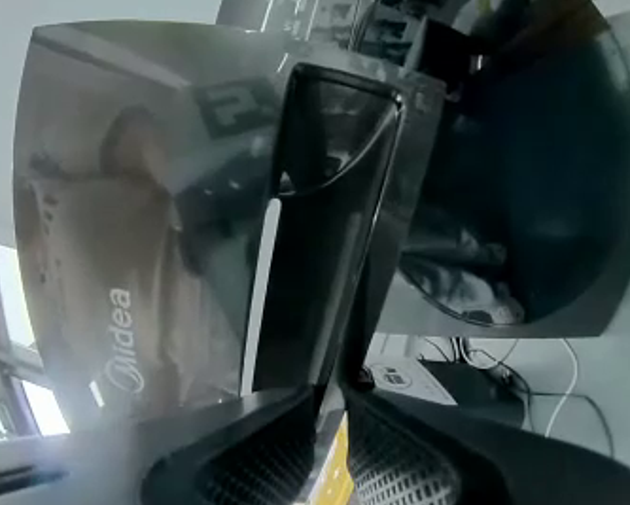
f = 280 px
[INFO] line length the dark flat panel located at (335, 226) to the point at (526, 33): 734 mm
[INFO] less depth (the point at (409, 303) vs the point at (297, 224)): the point at (297, 224)
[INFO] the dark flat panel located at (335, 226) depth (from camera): 98 mm
